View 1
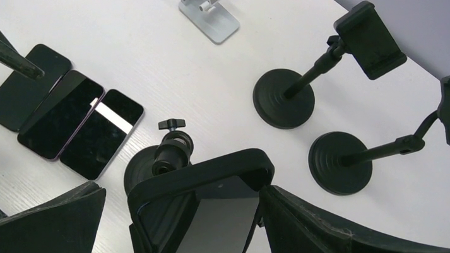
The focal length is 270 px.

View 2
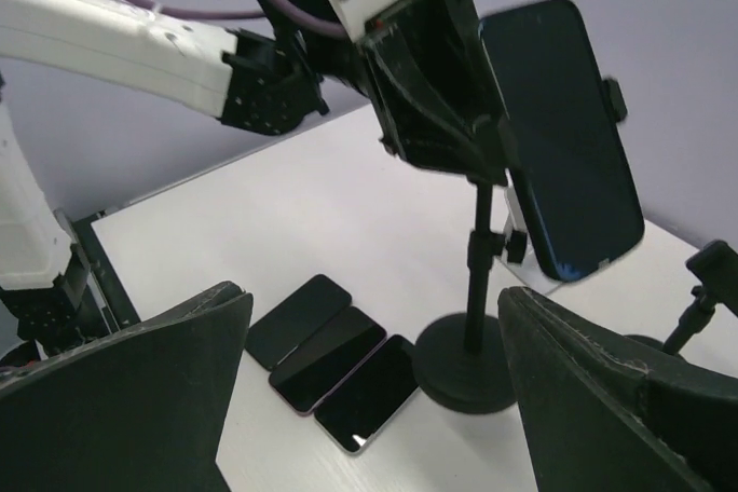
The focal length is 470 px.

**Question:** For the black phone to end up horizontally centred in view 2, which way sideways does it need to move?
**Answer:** Left.

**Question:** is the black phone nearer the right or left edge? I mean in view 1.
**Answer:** Left.

